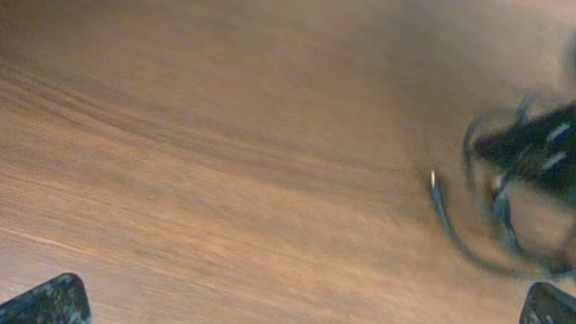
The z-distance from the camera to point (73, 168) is 39.4 cm.
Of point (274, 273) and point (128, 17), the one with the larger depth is point (128, 17).
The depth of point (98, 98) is 41.6 cm.
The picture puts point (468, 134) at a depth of 44.2 cm.
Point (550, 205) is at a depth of 42.6 cm.
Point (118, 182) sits 39.4 cm from the camera.
